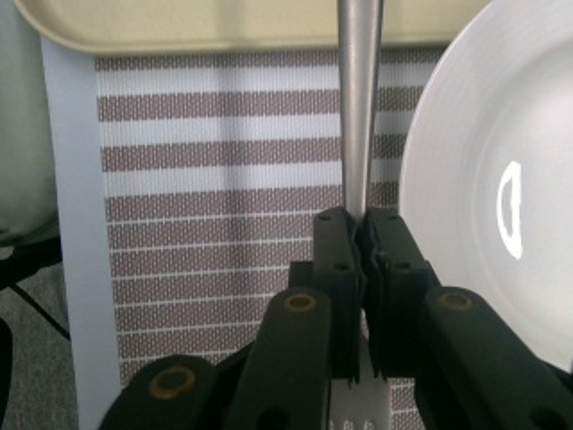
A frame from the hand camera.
The estimated depth of the plate at pixel (570,180) from the camera is 17.8 centimeters.
Looking at the point at (160,303) and the point at (6,72), the camera sits closer to the point at (160,303).
The distance separating the plate at pixel (570,180) and the point at (473,197) is roughly 5.4 centimeters.
From the camera, the point at (18,395) is more distant than the point at (414,122) by 71.5 centimeters.
Measured from the camera, the point at (0,301) sits behind the point at (473,197) by 67.4 centimeters.
